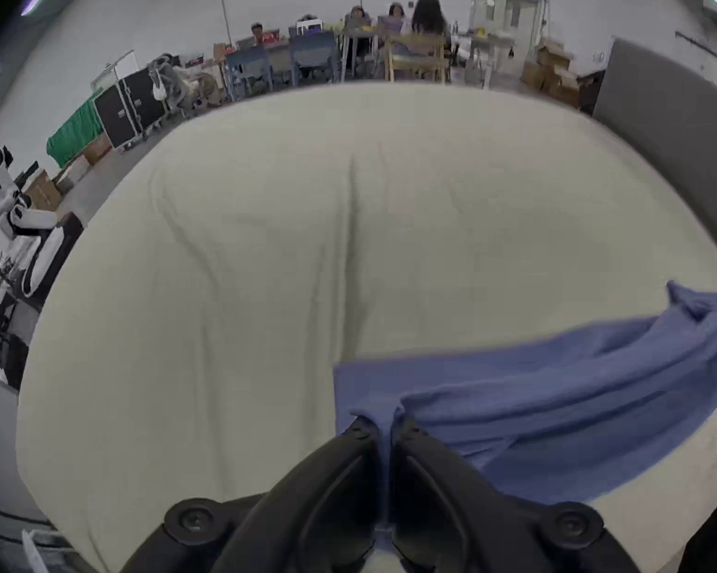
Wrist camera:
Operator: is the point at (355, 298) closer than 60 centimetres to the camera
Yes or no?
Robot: yes
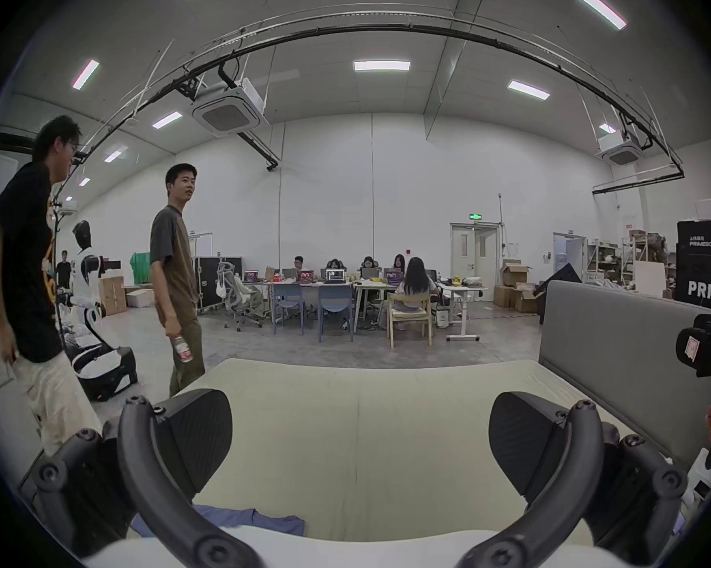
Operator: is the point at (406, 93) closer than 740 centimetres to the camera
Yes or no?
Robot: yes
